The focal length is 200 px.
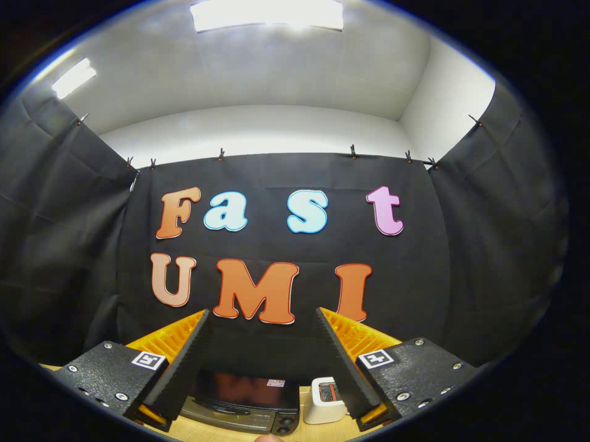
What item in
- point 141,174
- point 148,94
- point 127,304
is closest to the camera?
point 127,304

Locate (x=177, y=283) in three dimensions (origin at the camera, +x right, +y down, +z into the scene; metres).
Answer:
(-0.520, 0.326, 0.750)

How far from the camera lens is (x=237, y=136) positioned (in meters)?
1.813

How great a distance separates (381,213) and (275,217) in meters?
0.502

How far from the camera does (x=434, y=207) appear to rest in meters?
0.933

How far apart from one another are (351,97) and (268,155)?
1782mm

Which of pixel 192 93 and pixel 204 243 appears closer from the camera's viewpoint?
pixel 204 243

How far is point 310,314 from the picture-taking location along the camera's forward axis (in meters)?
0.705

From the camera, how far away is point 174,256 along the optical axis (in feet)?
2.639

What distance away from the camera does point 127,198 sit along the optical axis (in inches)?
35.89

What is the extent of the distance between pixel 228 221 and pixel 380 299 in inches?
30.49

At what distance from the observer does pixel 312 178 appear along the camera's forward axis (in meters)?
0.986

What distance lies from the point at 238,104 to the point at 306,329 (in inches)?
99.73

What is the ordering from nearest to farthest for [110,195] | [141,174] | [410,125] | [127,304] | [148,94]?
[127,304], [110,195], [141,174], [148,94], [410,125]

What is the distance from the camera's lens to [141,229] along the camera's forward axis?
0.848 metres

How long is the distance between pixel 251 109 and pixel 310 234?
2.058 m

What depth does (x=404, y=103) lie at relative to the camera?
6.192 feet

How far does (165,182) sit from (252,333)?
41.04 inches

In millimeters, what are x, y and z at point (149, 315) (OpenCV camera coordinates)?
(-679, 526, 670)

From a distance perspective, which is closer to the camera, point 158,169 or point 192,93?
point 158,169

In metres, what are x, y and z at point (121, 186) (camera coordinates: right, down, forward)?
(-1.036, -0.261, 0.875)

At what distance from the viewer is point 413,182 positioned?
1.006 meters

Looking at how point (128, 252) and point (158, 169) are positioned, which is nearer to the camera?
point (128, 252)
